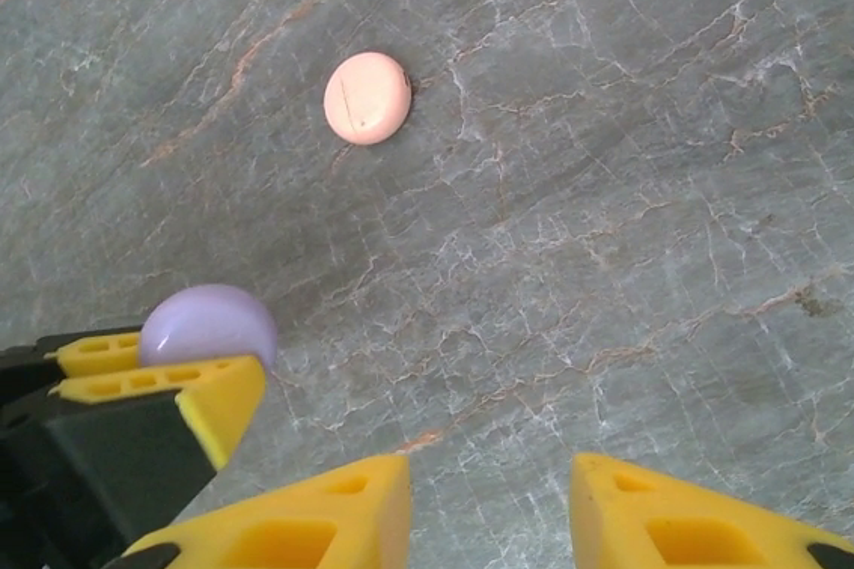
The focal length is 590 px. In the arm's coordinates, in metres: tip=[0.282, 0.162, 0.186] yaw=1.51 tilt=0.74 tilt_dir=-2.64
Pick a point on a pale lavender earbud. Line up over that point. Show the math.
Pale lavender earbud: at (216, 319)
Going straight down, the gripper lands at: (666, 398)
Gap right in the picture ~ -0.146 m
Gap up in the picture ~ 0.031 m
Picture right, in the arm's axes = (cos(yaw), sin(yaw)) = (cos(1.51), sin(1.51)) = (0.061, 0.998)
Picture up, in the arm's axes = (-sin(yaw), cos(yaw)) = (-0.998, 0.061)
Move = gap right * picture right + gap up * picture up = -0.146 * (0.061, 0.998) + 0.031 * (-0.998, 0.061) = (-0.040, -0.144) m
Goal = tip + move = (0.282, 0.162) + (-0.040, -0.144) = (0.242, 0.018) m
Length of the move = sqrt((-0.040)**2 + (-0.144)**2) = 0.149 m
Lined up already (within 0.02 m)? 0.149 >= 0.02, so no
